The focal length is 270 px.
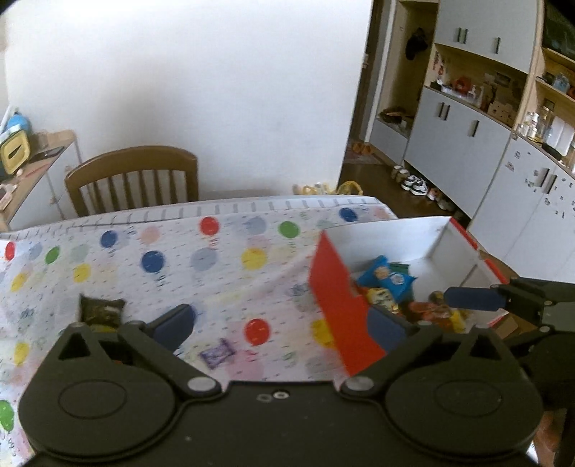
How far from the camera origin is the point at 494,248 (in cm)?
151.3

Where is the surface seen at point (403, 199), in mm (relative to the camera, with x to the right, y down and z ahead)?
(1048, -396, 2144)

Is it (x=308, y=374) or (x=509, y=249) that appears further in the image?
(x=509, y=249)

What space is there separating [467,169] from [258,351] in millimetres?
2103

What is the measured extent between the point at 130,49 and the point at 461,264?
1214 millimetres

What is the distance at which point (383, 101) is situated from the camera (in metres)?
2.519

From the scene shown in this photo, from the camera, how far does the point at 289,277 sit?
427 millimetres

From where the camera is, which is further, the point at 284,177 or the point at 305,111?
the point at 284,177

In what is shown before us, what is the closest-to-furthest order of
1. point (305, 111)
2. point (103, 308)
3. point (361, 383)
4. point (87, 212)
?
point (361, 383) → point (103, 308) → point (87, 212) → point (305, 111)

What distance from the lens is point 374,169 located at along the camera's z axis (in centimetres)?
252.8

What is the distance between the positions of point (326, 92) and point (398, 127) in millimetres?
1732

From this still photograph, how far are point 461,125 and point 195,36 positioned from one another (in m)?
1.938

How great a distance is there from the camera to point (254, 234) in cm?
49.5

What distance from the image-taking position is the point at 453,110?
5.371ft

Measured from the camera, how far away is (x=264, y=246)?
0.474 meters

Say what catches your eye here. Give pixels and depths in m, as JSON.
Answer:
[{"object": "balloon-print cloth", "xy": [216, 259], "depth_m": 0.441}, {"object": "dark snack packet", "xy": [101, 311], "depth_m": 0.297}, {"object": "wooden chair", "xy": [133, 180], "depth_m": 0.760}, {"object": "blue snack bag", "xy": [384, 273], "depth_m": 0.391}]

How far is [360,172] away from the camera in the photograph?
2.435 metres

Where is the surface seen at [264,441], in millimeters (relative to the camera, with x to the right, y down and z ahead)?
(-4, 39, 43)
